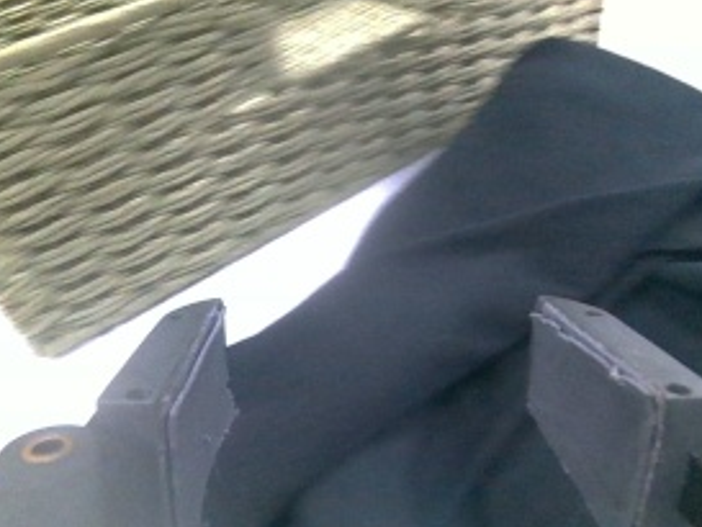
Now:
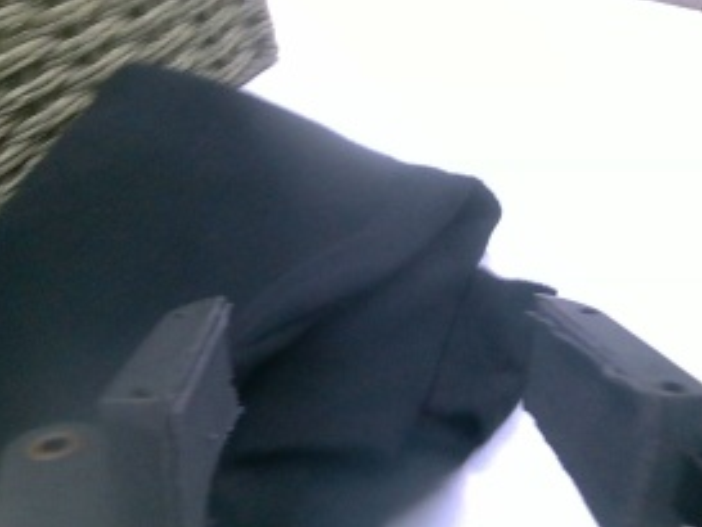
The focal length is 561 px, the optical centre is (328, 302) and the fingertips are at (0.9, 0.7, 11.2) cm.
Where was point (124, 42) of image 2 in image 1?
[528, 28]
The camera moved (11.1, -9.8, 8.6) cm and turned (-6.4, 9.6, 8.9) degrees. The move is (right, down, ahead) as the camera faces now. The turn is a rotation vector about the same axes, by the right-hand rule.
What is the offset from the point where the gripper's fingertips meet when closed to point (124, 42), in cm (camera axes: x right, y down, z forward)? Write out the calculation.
Match in image 1: (528, 28)
Lens distortion: small
Corrected for the turn = (528, 28) rotated by (6.4, -9.6, -8.9) degrees = (387, -63)
Disparity in x = 387 − 124 = 263 px
Pixels from centre = 387 − 328 = 59 px
Depth = (focal length × move right − pixels from centre × move ahead) ÷ disparity = (561 × 11.1 − 59 × 8.6) ÷ 263 = (6227.1 − 507.4) ÷ 263 = 5719.7 ÷ 263 = 21.7 cm
Right of the camera = (x − centre x) × depth ÷ focal length = (124 − 328) × 21.7 ÷ 561 = -7.9 cm
Down from the camera = (y − centre y) × depth ÷ focal length = (42 − 302) × 21.7 ÷ 561 = -10.1 cm
Offset = (right, down, depth) − fingertips = (-7.9, -10.1, 21.7) − (0.9, 0.7, 11.2) = (-8.8, -10.8, 10.5) cm
Between the fingers? no
